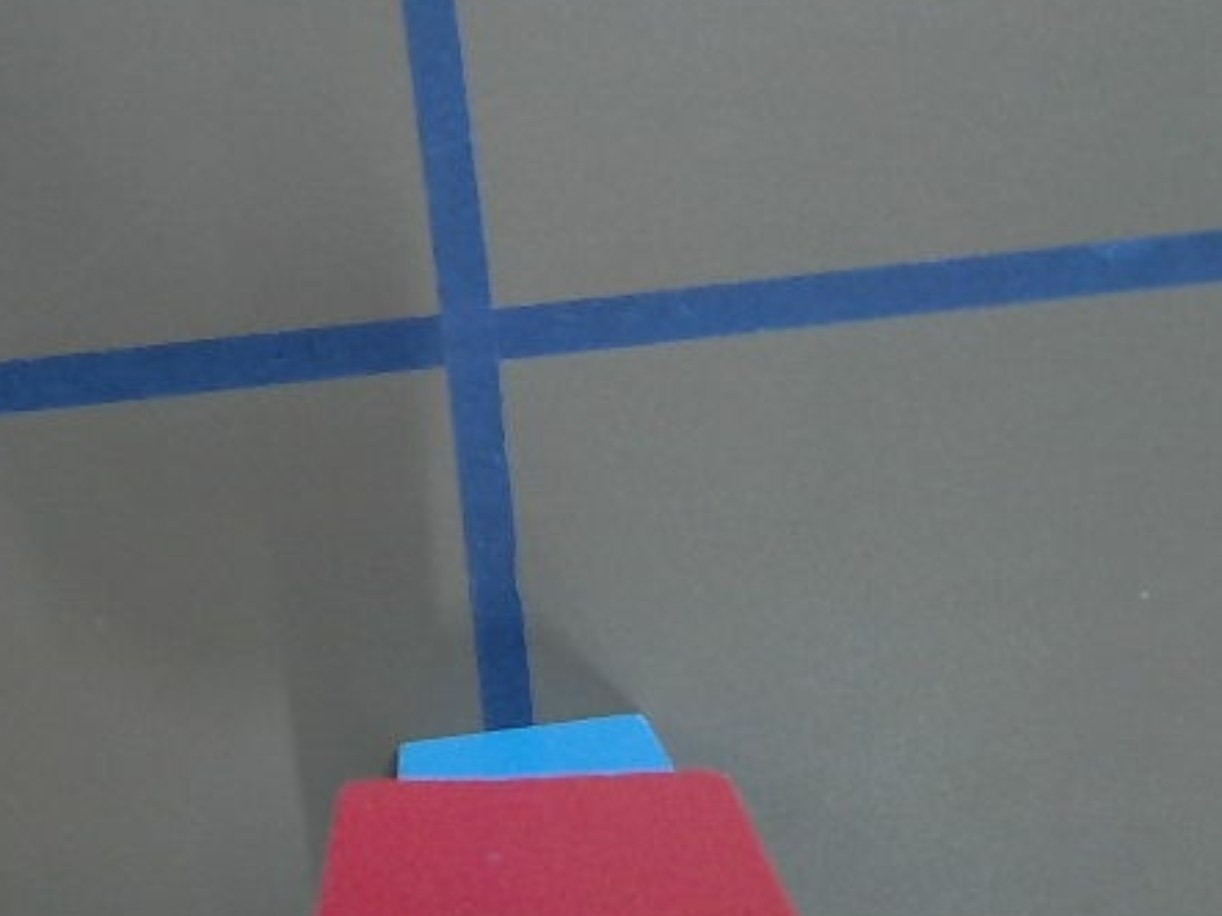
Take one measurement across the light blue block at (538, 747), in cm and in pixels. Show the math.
Physical span ≈ 5.0 cm
Opposite edges: (397, 754), (659, 742)
Apparent span = √((659 − 397)² + (754 − 742)²) = 262 px
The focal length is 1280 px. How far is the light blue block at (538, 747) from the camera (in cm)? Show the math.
Depth = focal length × physical span ÷ apparent span = 1280 × 5.0 ÷ 262 = 24.4 cm
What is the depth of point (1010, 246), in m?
0.249
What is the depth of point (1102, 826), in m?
0.257
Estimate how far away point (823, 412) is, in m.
0.250
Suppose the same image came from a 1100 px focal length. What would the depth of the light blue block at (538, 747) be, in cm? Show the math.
Depth = focal length × physical span ÷ apparent span = 1100 × 5.0 ÷ 262 = 21.0 cm
